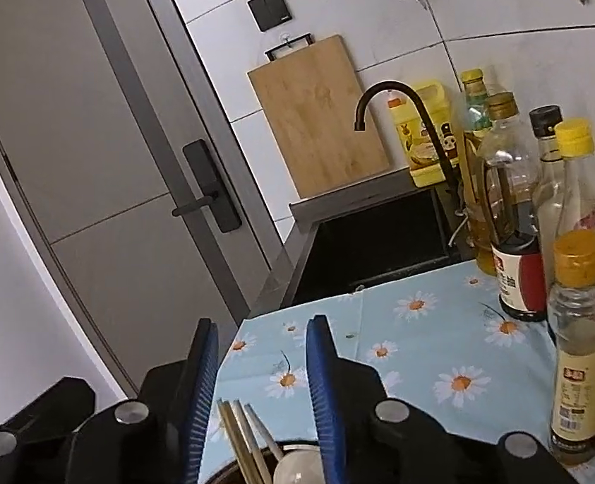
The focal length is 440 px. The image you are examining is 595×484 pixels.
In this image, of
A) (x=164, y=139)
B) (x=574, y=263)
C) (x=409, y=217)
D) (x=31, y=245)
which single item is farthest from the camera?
(x=31, y=245)

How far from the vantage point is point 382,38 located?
0.962 meters

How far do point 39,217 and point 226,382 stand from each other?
1.191 m

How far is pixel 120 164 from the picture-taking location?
1.249 m

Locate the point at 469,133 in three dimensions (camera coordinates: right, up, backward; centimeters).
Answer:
(22.1, 13.4, -51.1)

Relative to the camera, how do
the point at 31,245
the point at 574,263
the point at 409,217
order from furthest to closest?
the point at 31,245 > the point at 409,217 > the point at 574,263

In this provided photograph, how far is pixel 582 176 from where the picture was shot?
0.281 m

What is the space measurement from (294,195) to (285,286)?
406 millimetres

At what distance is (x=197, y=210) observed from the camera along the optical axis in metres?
1.266

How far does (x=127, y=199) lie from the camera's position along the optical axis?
129.6cm

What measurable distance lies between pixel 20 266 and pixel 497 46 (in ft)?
5.385

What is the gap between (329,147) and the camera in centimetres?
108.2

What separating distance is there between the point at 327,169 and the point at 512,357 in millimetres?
770

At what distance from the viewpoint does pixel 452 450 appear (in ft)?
0.234

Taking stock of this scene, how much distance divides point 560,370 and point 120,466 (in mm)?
295

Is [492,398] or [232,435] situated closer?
[232,435]

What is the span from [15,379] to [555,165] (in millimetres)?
1636

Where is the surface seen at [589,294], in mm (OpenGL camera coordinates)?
(182, -34, -223)

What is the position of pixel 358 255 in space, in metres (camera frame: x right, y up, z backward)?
(0.156, -0.034, -1.093)

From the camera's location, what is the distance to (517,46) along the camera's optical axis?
0.442 metres

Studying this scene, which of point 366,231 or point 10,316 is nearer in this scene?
point 366,231

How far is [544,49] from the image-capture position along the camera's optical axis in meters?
0.361

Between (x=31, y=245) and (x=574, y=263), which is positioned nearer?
(x=574, y=263)
